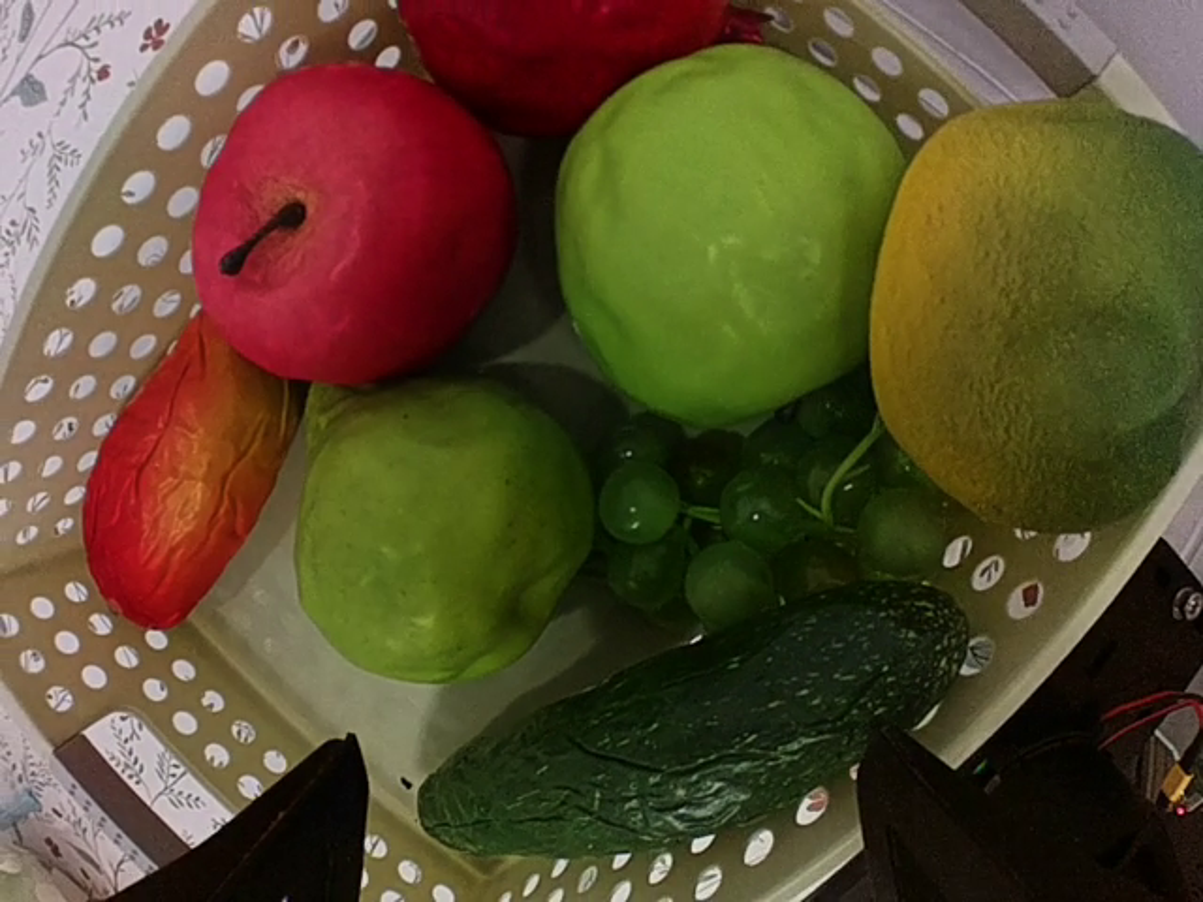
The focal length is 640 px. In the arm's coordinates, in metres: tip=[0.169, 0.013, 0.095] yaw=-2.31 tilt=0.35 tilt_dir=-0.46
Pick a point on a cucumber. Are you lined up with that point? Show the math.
Cucumber: at (707, 737)
Where the gripper would land: (623, 708)
Gap right in the image ≈ 0.015 m
Gap up in the image ≈ -0.002 m
Image right, in the arm's axes = (cos(yaw), sin(yaw)) = (cos(-2.31), sin(-2.31)) = (-0.674, -0.739)
Image up, in the arm's axes = (-sin(yaw), cos(yaw)) = (0.739, -0.674)
Move = gap right × image right + gap up × image up = 0.015 × (-0.674, -0.739) + (-0.002) × (0.739, -0.674) = (-0.012, -0.010) m
New position = tip + move = (0.169, 0.013) + (-0.012, -0.010) = (0.157, 0.003) m
Length of the move = √((-0.012)² + (-0.010)²) = 0.016 m
Lined up (within 0.02 m)? 0.016 < 0.02, so yes
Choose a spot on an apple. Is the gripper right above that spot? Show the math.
Apple: at (358, 226)
Where the gripper would land: (623, 708)
Gap right in the image ≈ -0.047 m
Gap up in the image ≈ 0.091 m
Image right, in the arm's axes = (cos(yaw), sin(yaw)) = (cos(-2.31), sin(-2.31)) = (-0.674, -0.739)
Image up, in the arm's axes = (-sin(yaw), cos(yaw)) = (0.739, -0.674)
Move = gap right × image right + gap up × image up = -0.047 × (-0.674, -0.739) + 0.091 × (0.739, -0.674) = (0.099, -0.027) m
New position = tip + move = (0.169, 0.013) + (0.099, -0.027) = (0.268, -0.014) m
Length of the move = √(0.099² + (-0.027)²) = 0.103 m
Lined up (within 0.02 m)? 0.103 ≥ 0.02, so no
